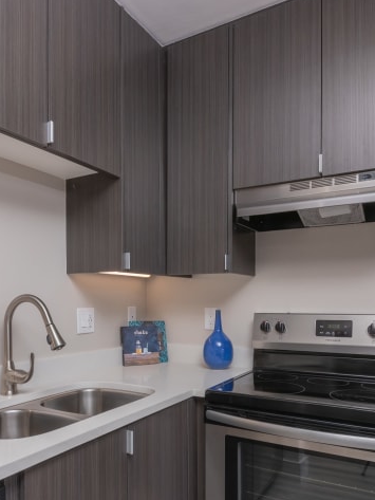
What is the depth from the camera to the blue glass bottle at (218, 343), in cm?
219.1
